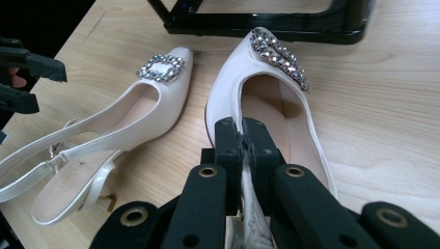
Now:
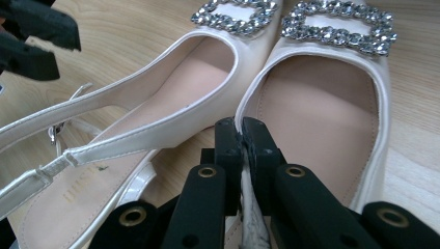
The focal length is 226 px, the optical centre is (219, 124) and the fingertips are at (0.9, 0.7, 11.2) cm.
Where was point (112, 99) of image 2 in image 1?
[89, 127]
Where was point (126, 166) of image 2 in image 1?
[97, 164]
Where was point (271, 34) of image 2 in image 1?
[185, 78]
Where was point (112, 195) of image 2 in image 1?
[88, 180]
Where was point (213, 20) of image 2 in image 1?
[148, 73]
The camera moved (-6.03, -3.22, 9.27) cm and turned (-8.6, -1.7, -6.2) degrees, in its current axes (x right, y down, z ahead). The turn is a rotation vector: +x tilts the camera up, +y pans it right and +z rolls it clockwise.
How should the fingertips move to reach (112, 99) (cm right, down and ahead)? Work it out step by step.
Match in image 1: (89, 127)
Lens distortion: small
Without the rotation = (89, 127) rotated by (8.6, 1.7, 6.2) degrees = (98, 79)
Shift in y = 79 - 99 = -20 px
Pixels from centre = 79 - 124 = -45 px
Depth = (focal length * move down - pixels from centre * move ahead) / shift = (226 * (-3.22) - (-45) * 9.27) / (-20) = (-727.72 - (-417.15)) / (-20) = -310.57 / (-20) = 15.5 cm
Right of the camera = (x - centre x) * depth / focal length = (112 - 219) * 15.5 / 226 = -7.3 cm
Down from the camera = (y - centre y) * depth / focal length = (99 - 124) * 15.5 / 226 = -1.7 cm
From the fingertips = (right, down, depth) - fingertips = (-7.3, -1.7, 15.5) - (0.9, 0.7, 11.2) = (-8.2, -2.4, 4.3) cm
Between the fingers? no
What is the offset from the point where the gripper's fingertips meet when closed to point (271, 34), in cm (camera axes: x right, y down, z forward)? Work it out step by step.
Match in image 1: (185, 78)
Lens distortion: small
Without the rotation = (185, 78) rotated by (8.6, 1.7, 6.2) degrees = (198, 38)
Shift in x = 198 - 271 = -73 px
Pixels from centre = 198 - 219 = -21 px
Depth = (focal length * move right - pixels from centre * move ahead) / shift = (226 * (-6.03) - (-21) * 9.27) / (-73) = (-1362.78 - (-194.67)) / (-73) = -1168.11 / (-73) = 16.0 cm
Right of the camera = (x - centre x) * depth / focal length = (271 - 219) * 16.0 / 226 = 3.7 cm
Down from the camera = (y - centre y) * depth / focal length = (34 - 124) * 16.0 / 226 = -6.4 cm
From the fingertips = (right, down, depth) - fingertips = (3.7, -6.4, 16.0) - (0.9, 0.7, 11.2) = (2.8, -7.1, 4.8) cm
Between the fingers? no
